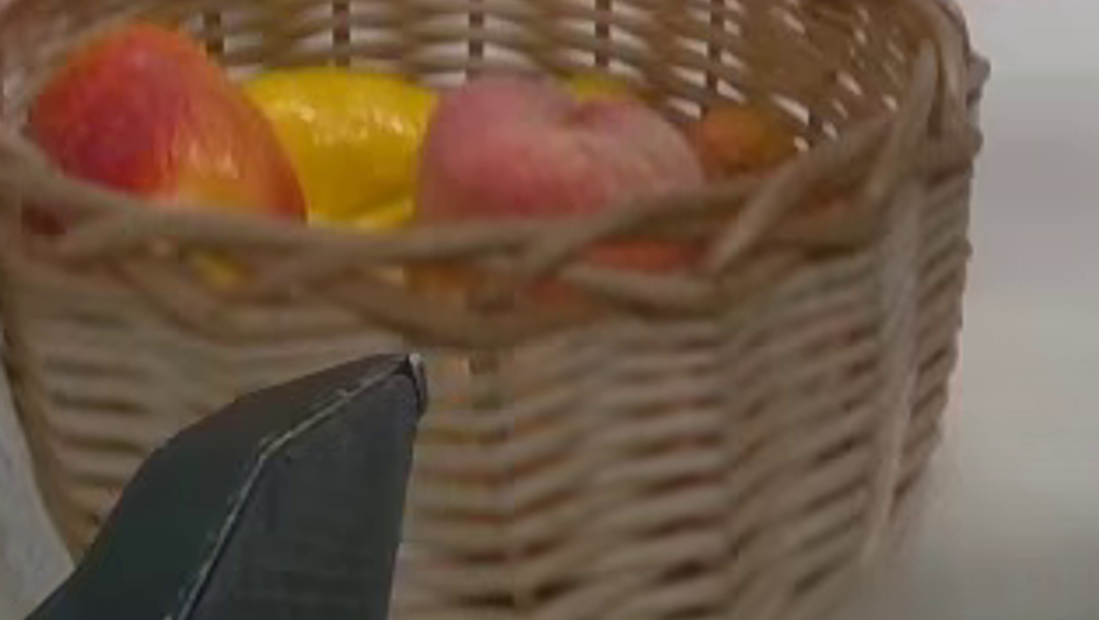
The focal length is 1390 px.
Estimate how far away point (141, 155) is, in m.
0.232
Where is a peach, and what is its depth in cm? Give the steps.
Position in the image: (145, 117)
Endpoints: (48, 86), (279, 144)
Apparent span = √((279 - 48)² + (144 - 86)²) = 238 px
Actual span ≈ 4.0 cm
Depth = focal length × actual span / apparent span = 1390 × 4.0 / 238 = 23.4 cm
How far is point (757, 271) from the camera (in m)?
0.201
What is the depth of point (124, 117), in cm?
23.7
